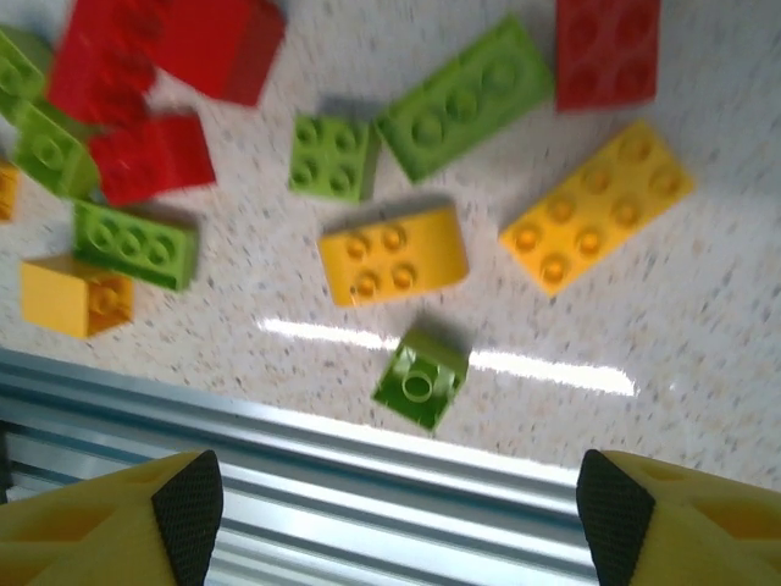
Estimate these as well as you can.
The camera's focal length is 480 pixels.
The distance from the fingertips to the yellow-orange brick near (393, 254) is 0.11 m.
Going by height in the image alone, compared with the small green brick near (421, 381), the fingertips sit lower.
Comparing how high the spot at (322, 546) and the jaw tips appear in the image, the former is lower.
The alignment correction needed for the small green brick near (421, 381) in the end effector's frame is 0.01 m to the right and 0.05 m down.
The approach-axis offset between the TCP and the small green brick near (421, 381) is 0.10 m.
